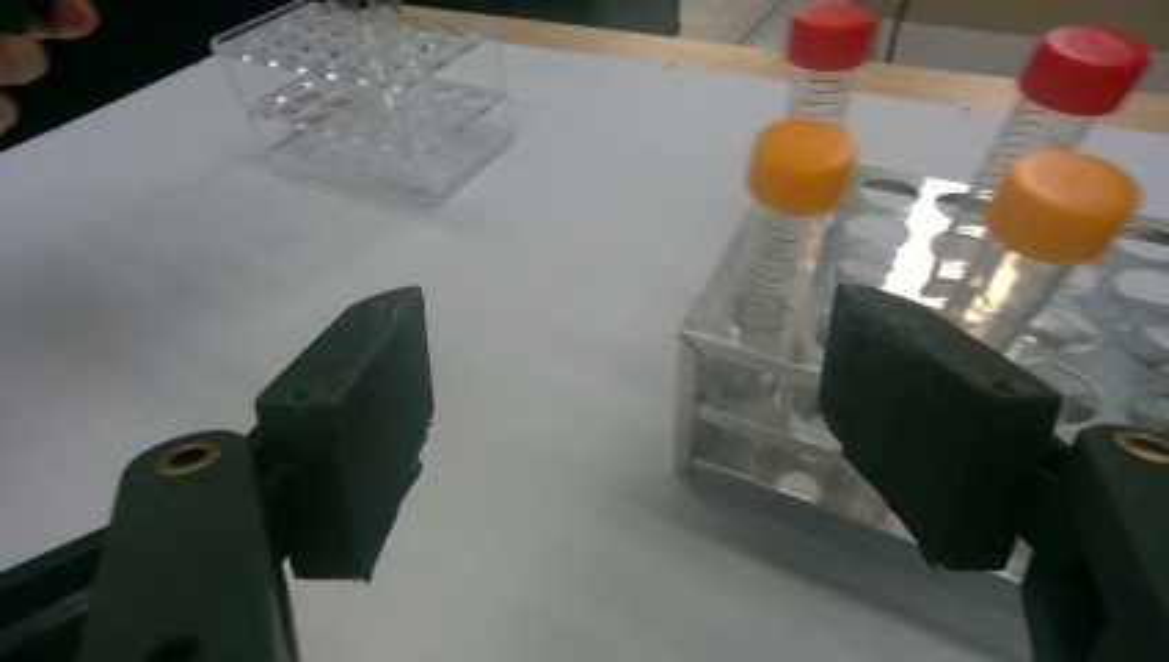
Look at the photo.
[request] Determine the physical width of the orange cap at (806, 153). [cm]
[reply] I'd estimate 1.9 cm.
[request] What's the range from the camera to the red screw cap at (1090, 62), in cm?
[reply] Its depth is about 12.4 cm.
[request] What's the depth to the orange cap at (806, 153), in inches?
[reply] Maybe 4.7 in.
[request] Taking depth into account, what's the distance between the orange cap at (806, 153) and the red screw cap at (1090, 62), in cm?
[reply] Approximately 6.4 cm.
